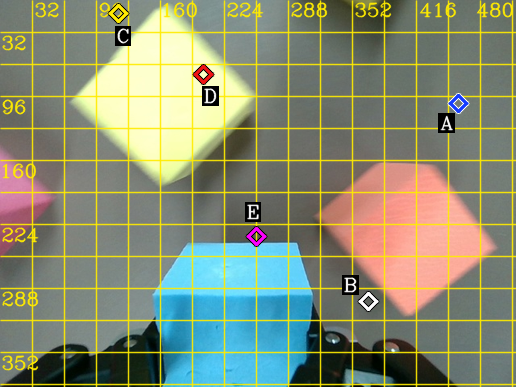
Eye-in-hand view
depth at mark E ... 22.4 cm
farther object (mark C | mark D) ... Mark C
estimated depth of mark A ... 21.4 cm
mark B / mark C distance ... 26.4 cm
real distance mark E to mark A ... 16.8 cm
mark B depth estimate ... 23.4 cm
